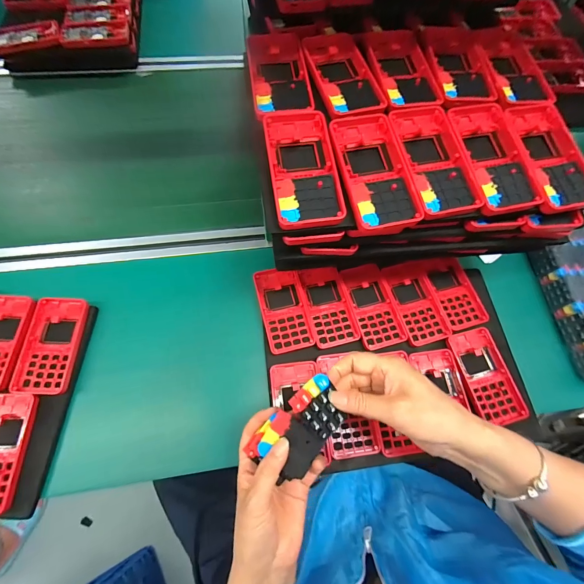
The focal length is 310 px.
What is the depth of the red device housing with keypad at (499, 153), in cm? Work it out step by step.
Endpoints: (475, 105), (514, 212)
Physical span ≈ 11.6 cm
Span in the image = √((514 − 475)² + (212 − 105)²) = 114 px
Depth = focal length × physical span ÷ span in the image = 310 × 11.6 ÷ 114 = 31.5 cm
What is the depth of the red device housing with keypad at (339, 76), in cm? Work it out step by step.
Endpoints: (323, 35), (360, 114)
Physical span ≈ 9.8 cm
Span in the image = √((360 − 323)² + (114 − 35)²) = 87 px
Depth = focal length × physical span ÷ span in the image = 310 × 9.8 ÷ 87 = 34.9 cm
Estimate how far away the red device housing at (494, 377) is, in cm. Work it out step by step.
Endpoints: (462, 332), (509, 424)
Physical span ≈ 13.9 cm
Span in the image = √((509 − 462)² + (424 − 332)²) = 103 px
Depth = focal length × physical span ÷ span in the image = 310 × 13.9 ÷ 103 = 41.8 cm
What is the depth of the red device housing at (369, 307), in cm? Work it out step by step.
Endpoints: (358, 266), (388, 347)
Physical span ≈ 12.1 cm
Span in the image = √((388 − 358)² + (347 − 266)²) = 86 px
Depth = focal length × physical span ÷ span in the image = 310 × 12.1 ÷ 86 = 43.6 cm
